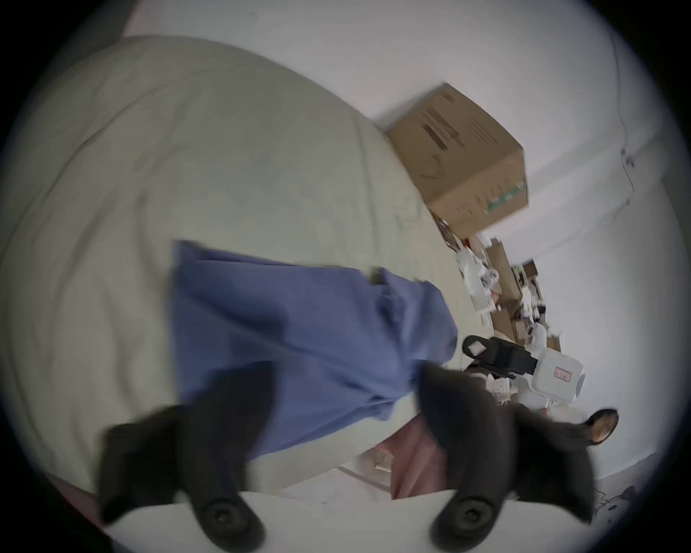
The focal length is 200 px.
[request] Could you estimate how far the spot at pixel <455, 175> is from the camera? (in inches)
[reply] Approximately 27.4 inches.
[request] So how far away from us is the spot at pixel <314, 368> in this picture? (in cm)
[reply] About 17.0 centimetres from the camera.
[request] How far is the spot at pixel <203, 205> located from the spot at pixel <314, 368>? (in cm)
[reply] That's roughly 19.4 centimetres.
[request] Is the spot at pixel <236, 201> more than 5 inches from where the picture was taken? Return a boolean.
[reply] True
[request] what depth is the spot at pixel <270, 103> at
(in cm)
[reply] Roughly 32.5 centimetres from the viewpoint.
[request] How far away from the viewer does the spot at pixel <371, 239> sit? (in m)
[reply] The depth is 0.353 metres.
